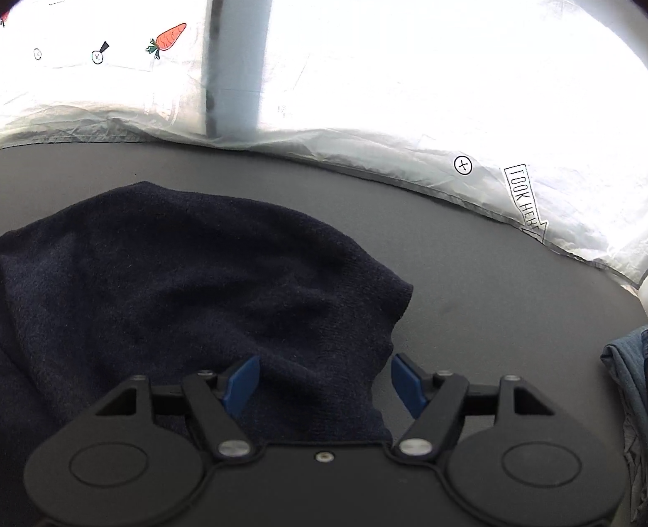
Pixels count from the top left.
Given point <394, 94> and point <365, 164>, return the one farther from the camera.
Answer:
point <365, 164>
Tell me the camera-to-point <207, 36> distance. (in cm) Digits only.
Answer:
29.1
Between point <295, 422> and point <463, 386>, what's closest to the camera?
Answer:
point <463, 386>
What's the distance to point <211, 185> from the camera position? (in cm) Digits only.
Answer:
34.9
